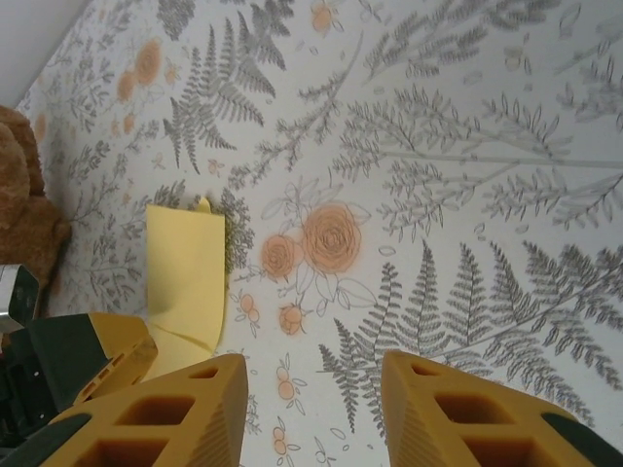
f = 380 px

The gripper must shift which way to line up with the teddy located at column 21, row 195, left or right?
left

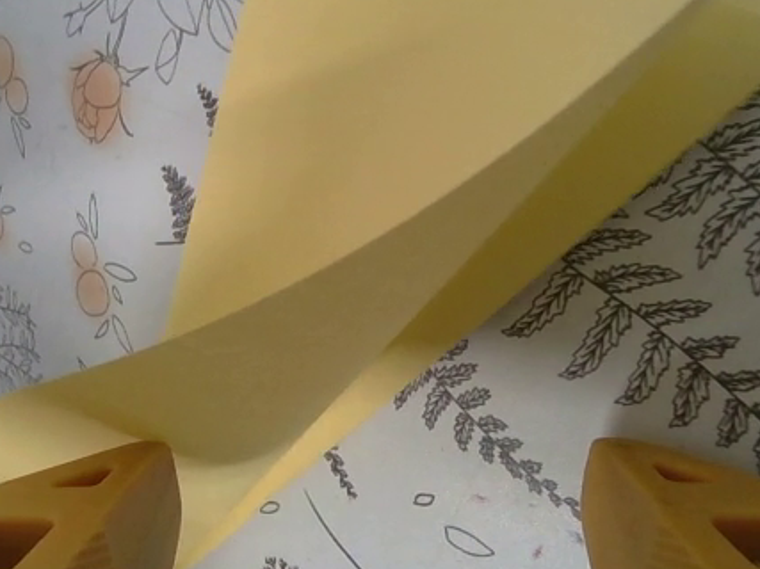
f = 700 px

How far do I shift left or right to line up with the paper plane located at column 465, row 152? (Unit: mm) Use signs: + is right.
12

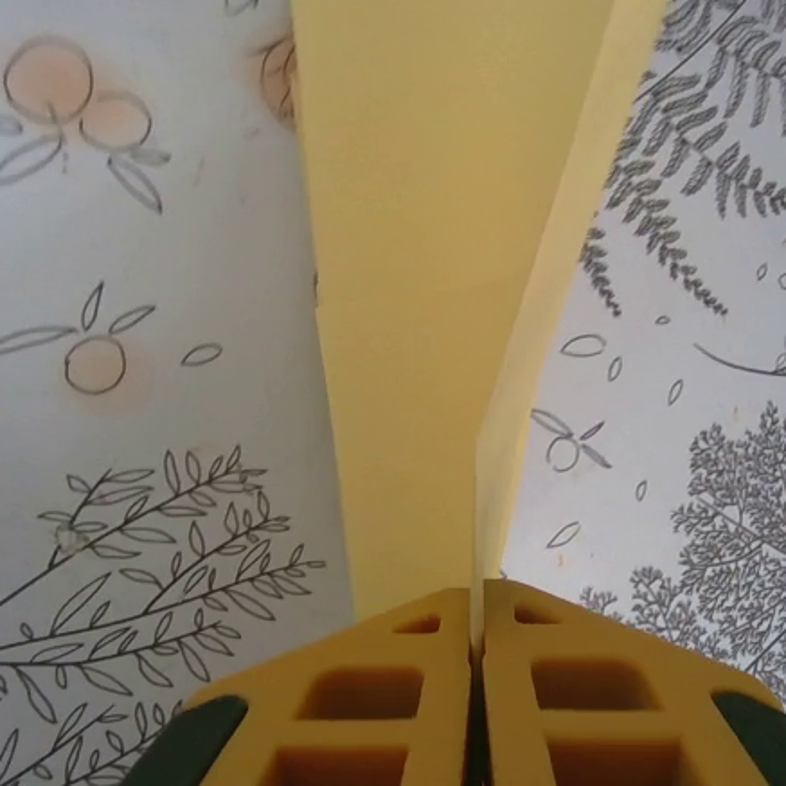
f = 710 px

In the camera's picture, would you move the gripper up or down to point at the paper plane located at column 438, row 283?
up

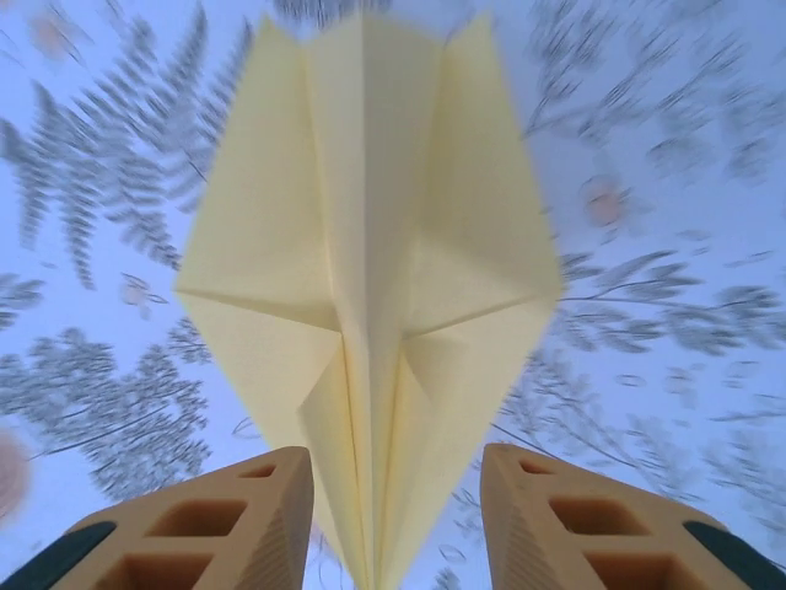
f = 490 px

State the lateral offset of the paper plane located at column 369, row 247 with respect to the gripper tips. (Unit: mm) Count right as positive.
-8

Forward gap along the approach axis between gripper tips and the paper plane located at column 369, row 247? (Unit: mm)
70

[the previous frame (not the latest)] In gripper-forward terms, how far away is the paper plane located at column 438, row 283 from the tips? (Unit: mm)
40

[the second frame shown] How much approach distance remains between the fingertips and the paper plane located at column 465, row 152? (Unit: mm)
23

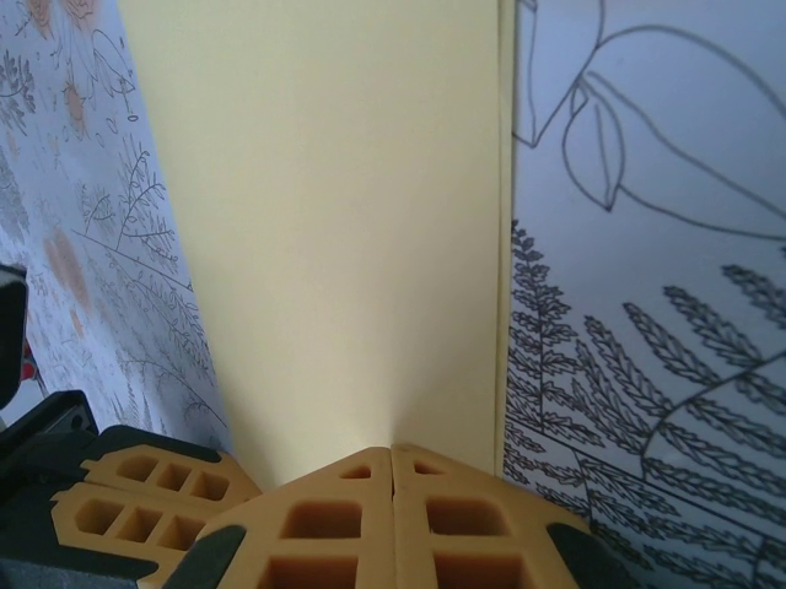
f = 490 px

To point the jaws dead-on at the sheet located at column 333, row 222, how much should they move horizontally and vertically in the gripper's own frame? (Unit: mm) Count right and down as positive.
[-11, -46]

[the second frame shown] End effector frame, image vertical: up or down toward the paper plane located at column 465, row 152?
up

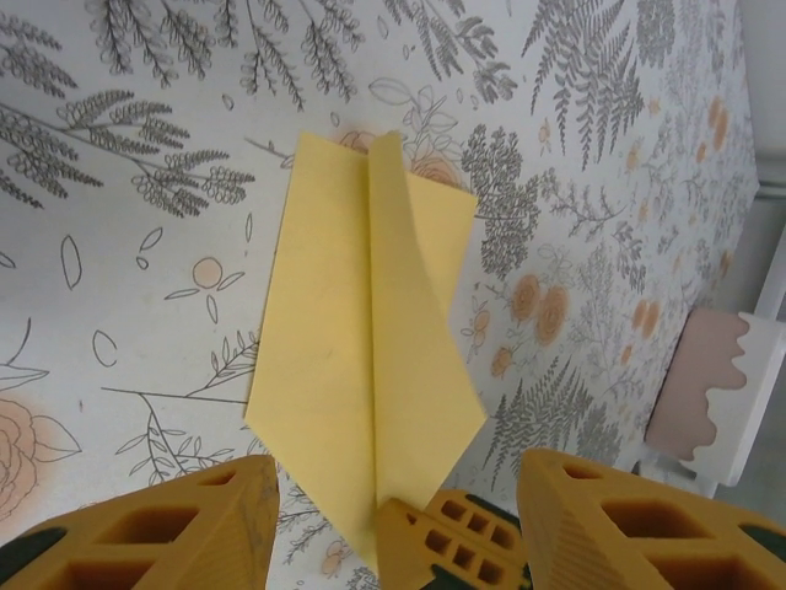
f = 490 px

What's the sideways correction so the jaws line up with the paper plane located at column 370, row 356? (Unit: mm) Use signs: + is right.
-10

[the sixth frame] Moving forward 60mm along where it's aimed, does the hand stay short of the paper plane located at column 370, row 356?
Yes

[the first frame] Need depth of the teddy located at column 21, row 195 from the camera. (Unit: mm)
386

